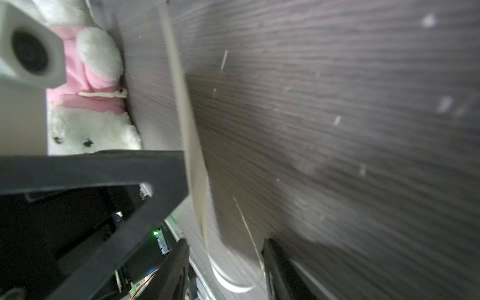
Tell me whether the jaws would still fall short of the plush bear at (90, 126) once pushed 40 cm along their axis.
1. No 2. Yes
1
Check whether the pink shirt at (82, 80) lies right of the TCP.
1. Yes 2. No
2
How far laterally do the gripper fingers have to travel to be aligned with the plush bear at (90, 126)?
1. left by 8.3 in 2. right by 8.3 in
1
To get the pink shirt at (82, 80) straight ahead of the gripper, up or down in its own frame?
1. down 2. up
2
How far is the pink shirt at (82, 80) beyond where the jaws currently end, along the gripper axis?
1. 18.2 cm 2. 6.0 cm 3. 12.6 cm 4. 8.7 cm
1
